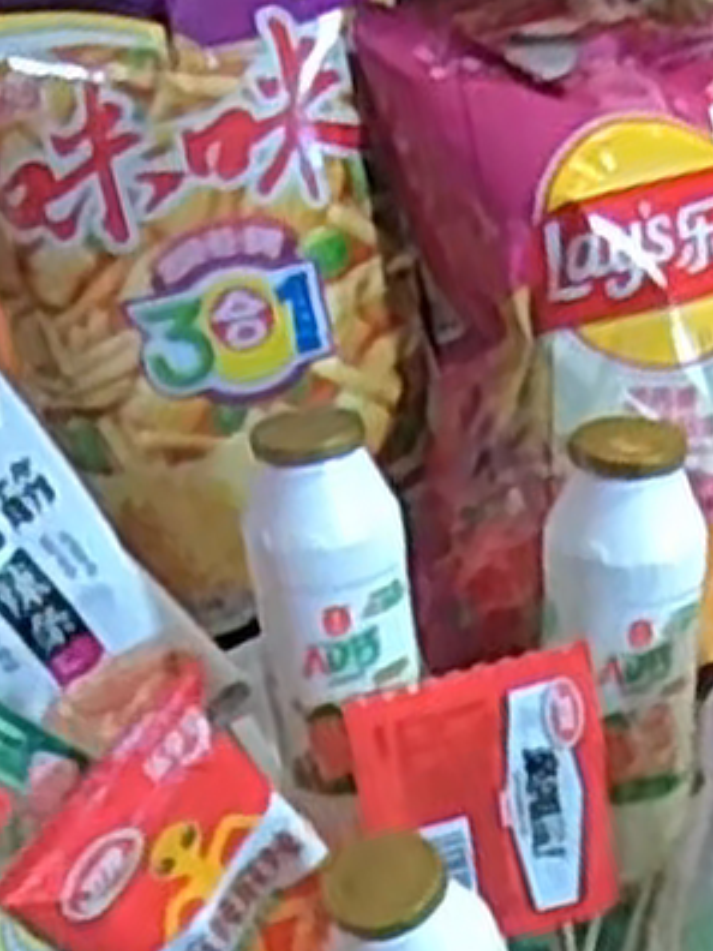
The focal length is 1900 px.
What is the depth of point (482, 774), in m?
0.439
